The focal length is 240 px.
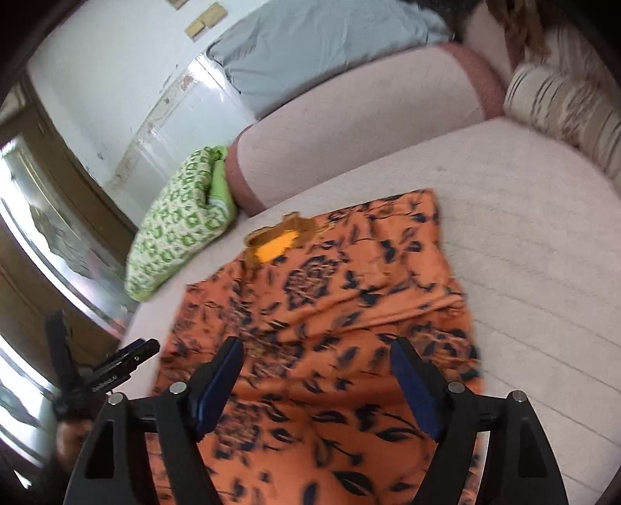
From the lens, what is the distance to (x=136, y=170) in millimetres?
945

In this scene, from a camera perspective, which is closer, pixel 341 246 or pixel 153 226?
pixel 341 246

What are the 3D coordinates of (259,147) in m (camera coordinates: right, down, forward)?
(-0.143, -0.336, 0.565)

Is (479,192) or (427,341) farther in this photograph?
(479,192)

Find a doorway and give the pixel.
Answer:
[39,233]

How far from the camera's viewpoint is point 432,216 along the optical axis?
0.234m

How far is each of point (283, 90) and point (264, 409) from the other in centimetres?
73.2

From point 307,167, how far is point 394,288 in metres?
0.451

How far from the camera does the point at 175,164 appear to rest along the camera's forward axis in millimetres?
912

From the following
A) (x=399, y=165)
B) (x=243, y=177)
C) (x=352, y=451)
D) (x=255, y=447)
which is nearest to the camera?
(x=352, y=451)

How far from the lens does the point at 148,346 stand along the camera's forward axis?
0.240 meters

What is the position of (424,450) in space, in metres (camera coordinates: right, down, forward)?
(0.075, 0.119, 0.116)

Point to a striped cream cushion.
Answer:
[563, 109]

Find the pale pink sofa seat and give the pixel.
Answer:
[536,272]

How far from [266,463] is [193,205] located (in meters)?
0.605

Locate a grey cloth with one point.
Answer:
(311, 43)

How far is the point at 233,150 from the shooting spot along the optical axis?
24.52 inches

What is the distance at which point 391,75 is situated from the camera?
1.290ft

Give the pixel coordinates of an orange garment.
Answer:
(322, 311)

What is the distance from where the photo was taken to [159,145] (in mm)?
838

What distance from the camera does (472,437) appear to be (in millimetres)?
46

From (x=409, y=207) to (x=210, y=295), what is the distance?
0.345 meters

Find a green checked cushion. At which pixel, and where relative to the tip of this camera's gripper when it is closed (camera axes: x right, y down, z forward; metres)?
(183,233), offset (-0.358, -0.147, 0.456)
